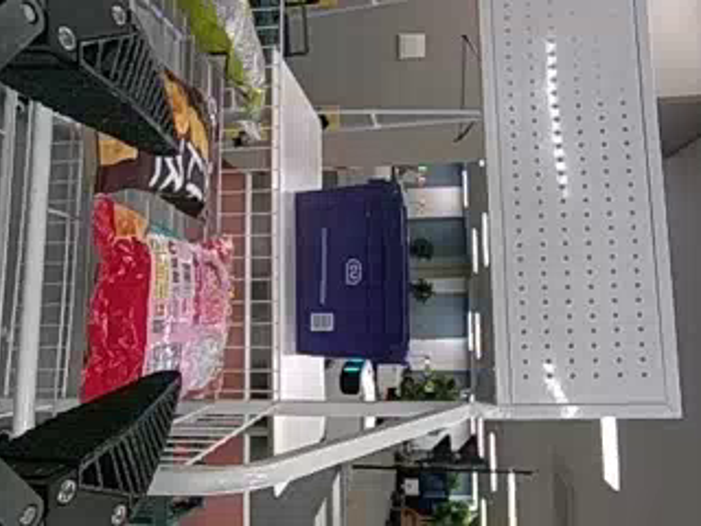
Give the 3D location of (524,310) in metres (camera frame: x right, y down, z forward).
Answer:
(0.191, 0.052, 0.517)

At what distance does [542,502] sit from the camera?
17.934ft

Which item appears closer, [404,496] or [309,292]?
[309,292]

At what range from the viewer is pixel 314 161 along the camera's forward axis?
170.2 cm

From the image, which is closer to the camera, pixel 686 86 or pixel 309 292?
pixel 309 292

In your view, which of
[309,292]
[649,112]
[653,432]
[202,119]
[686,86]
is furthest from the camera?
[653,432]

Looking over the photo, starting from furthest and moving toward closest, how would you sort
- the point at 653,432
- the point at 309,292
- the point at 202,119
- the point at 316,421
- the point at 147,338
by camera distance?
the point at 653,432, the point at 316,421, the point at 309,292, the point at 202,119, the point at 147,338

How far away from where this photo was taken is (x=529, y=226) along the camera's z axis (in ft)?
1.724

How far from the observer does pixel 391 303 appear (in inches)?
53.55

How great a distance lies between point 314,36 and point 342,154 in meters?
0.671

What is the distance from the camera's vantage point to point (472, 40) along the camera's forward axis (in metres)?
2.238

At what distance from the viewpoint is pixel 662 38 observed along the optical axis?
2.077m

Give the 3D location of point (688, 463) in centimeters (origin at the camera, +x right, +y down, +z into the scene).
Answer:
(188.0, 111.4, 256.8)

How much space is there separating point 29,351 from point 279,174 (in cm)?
101.2

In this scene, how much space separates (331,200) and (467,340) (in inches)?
344.55

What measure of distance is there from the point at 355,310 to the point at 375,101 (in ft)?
4.290

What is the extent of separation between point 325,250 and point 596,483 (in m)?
3.740

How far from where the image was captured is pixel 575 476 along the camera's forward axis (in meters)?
4.392

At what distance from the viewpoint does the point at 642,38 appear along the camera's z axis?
534 millimetres

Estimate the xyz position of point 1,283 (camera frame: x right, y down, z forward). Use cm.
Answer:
(-42.6, 2.5, 58.7)

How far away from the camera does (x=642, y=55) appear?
0.532m

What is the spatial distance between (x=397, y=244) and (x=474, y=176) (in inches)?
281.10
